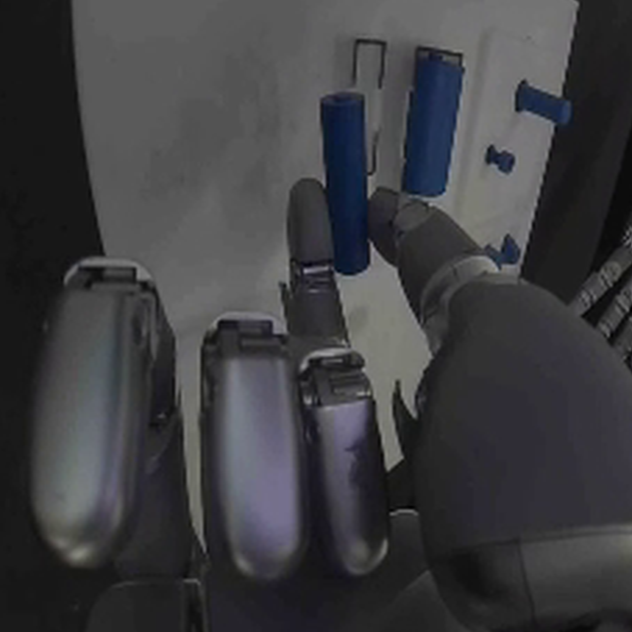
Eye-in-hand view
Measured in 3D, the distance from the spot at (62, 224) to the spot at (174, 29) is 7cm.
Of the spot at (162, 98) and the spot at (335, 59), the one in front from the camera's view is the spot at (162, 98).
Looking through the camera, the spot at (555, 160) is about 33cm away.
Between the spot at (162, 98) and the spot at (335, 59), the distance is 8cm.
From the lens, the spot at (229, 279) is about 18cm away.
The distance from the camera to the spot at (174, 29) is 12cm.
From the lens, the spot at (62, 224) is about 13cm away.
